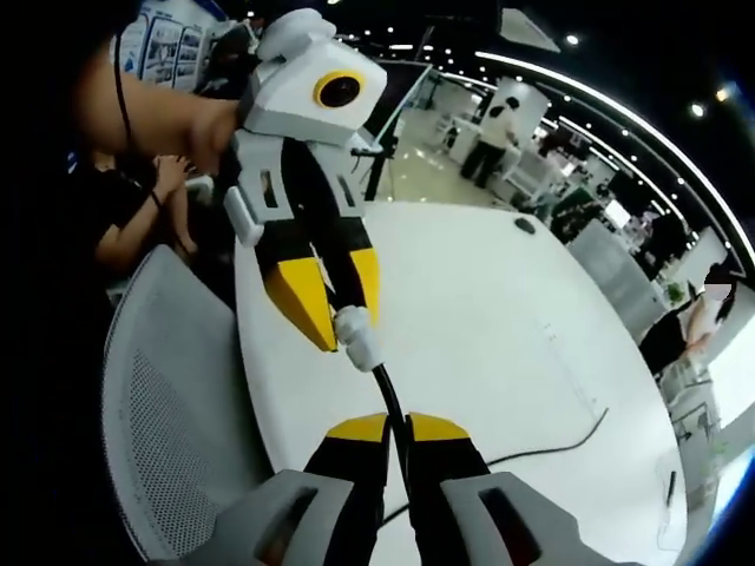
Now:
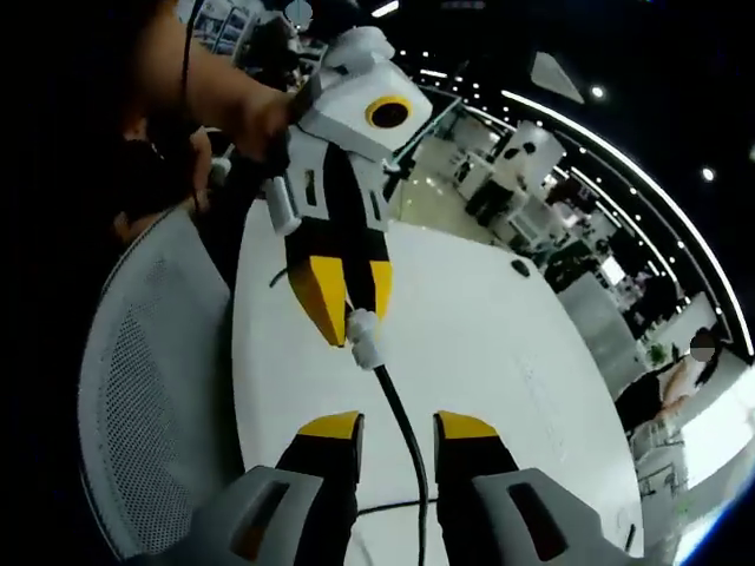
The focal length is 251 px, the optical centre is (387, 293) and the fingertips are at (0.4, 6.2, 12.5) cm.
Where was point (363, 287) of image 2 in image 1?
[348, 281]
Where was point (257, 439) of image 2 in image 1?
[282, 449]
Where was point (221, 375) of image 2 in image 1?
[240, 396]
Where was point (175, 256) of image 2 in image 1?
[169, 290]
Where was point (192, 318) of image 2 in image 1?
[202, 346]
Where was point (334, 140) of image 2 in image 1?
[288, 134]
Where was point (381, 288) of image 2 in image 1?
[367, 278]
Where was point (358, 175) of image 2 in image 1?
[322, 164]
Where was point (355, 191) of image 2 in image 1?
[321, 181]
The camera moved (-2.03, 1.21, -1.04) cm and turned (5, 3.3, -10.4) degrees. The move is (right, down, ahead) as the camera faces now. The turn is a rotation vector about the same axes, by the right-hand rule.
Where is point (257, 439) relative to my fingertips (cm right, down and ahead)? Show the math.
Match in image 1: (282, 449)
Lens distortion: too large to triangulate
Depth ≈ 22.3 cm
Right of the camera ≈ -14.9 cm
Down from the camera ≈ 16.8 cm
From the fingertips = (right, down, depth) - fingertips = (-14.9, 16.8, 22.3) - (0.4, 6.2, 12.5) = (-15.3, 10.6, 9.8) cm
Between the fingers? no
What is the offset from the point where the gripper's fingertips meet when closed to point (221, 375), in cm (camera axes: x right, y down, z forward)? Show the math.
Match in image 1: (240, 396)
Lens distortion: noticeable, but triangulation still works here
With the camera's turn undone = (240, 396) rotated by (-5, -3.3, 10.4) degrees = (194, 395)
Disparity in x = 194 - 221 = -27 px
Pixels from centre = 194 - 387 = -193 px
Depth = (focal length · move right - pixels from centre · move ahead) / disparity = (251 · (-2.03) - (-193) · (-1.04)) / (-27) = (-509.53 - 200.72) / (-27) = -710.25 / (-27) = 26.3 cm
Right of the camera ≈ -21.9 cm
Down from the camera ≈ 10.8 cm
From the fingertips = (right, down, depth) - fingertips = (-21.9, 10.8, 26.3) - (0.4, 6.2, 12.5) = (-22.3, 4.6, 13.8) cm
Between the fingers? no
